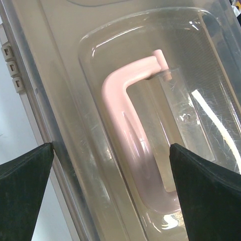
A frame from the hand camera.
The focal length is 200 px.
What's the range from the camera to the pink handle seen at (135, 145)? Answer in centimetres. It's 13 centimetres away.
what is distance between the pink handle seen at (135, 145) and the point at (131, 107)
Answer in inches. approx 1 inch
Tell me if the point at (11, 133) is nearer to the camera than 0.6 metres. Yes.
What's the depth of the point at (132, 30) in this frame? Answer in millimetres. About 163 millimetres.
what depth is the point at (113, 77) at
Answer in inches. Maybe 5 inches.
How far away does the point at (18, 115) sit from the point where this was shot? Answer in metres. Close to 0.29 metres.
